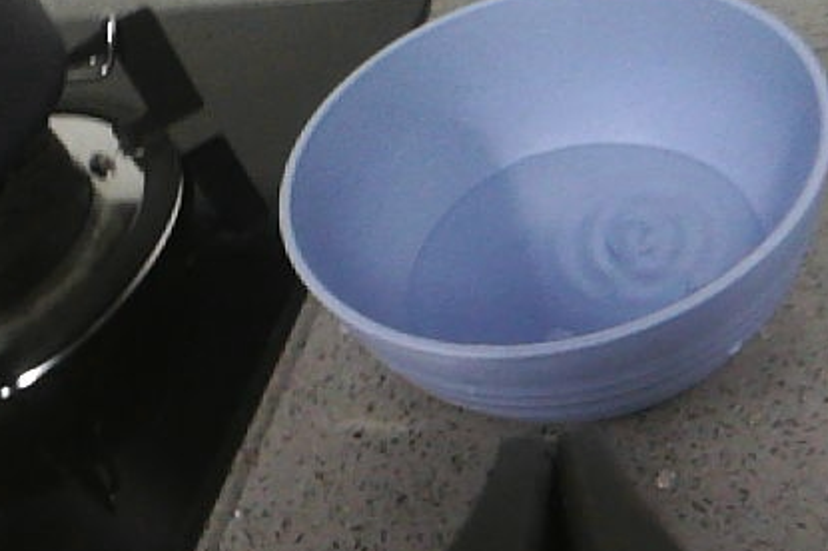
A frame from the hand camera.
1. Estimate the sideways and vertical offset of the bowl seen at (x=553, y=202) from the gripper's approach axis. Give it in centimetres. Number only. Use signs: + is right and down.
0.1, 3.2
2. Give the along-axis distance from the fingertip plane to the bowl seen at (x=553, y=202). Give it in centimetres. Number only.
21.3
